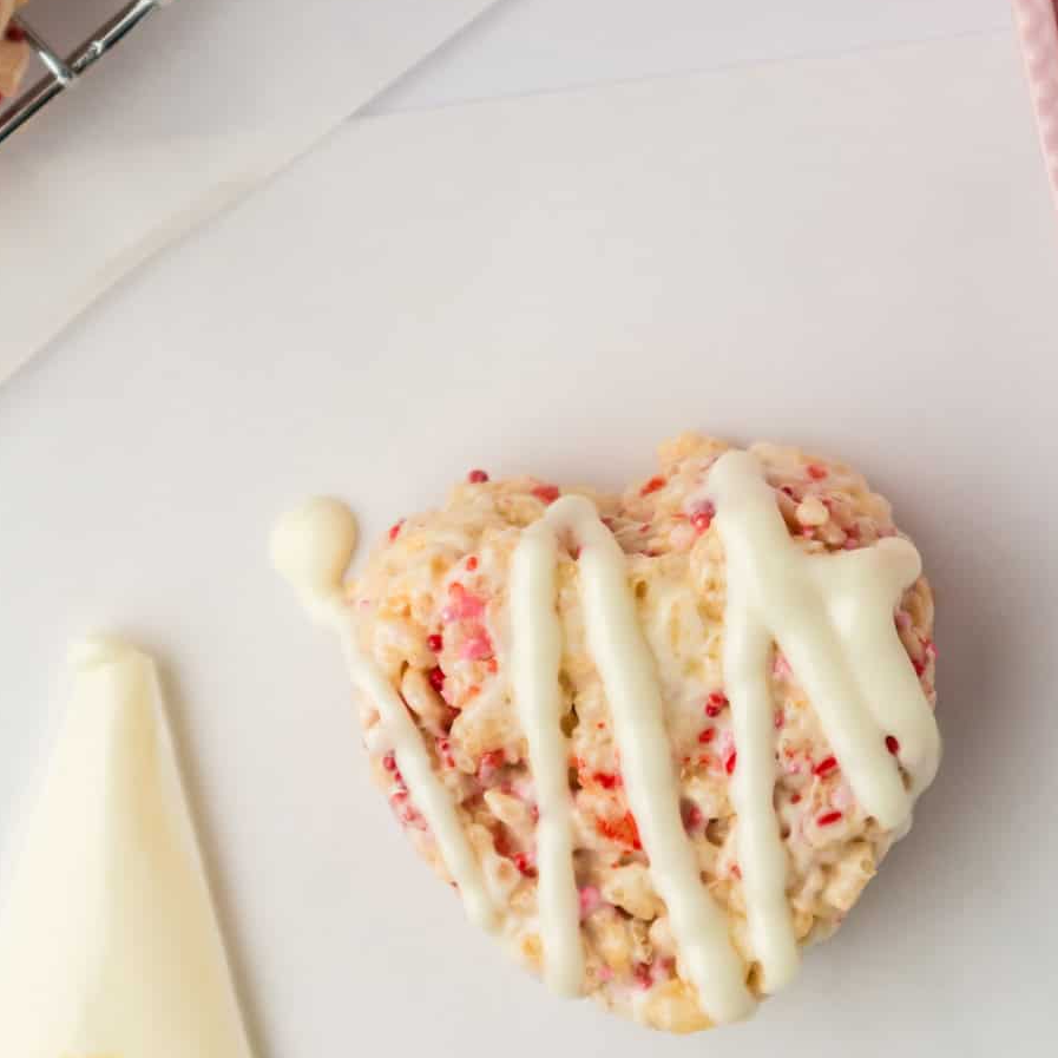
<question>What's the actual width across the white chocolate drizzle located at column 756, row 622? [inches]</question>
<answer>3</answer>
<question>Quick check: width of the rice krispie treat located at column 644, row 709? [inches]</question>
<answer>3</answer>
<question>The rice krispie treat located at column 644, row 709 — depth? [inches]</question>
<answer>13</answer>
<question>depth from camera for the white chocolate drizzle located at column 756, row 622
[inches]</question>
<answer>13</answer>
